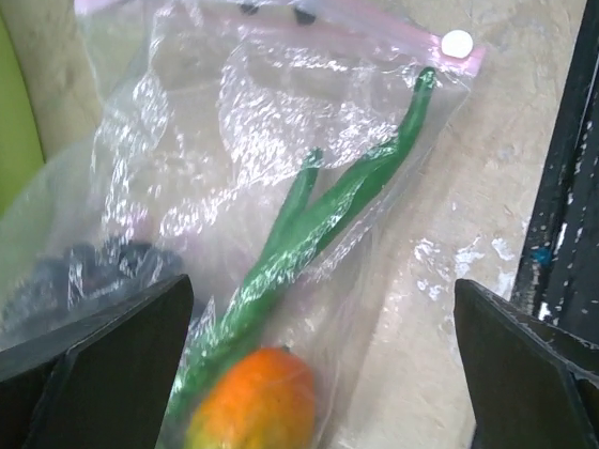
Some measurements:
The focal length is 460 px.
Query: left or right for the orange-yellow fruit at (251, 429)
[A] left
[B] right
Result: A
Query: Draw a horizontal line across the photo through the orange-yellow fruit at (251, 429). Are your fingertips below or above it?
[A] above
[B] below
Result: A
